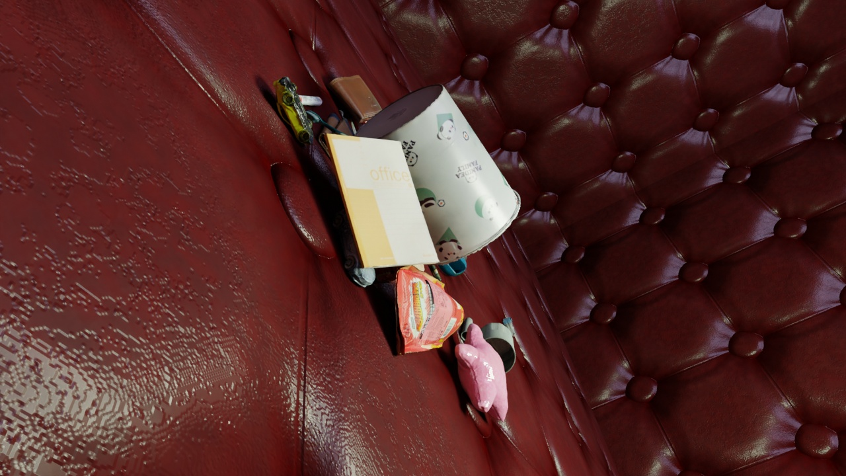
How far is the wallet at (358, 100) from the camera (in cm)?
124.7
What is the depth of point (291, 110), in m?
0.870
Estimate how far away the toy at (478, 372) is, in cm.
108.1
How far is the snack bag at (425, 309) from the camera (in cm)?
93.4
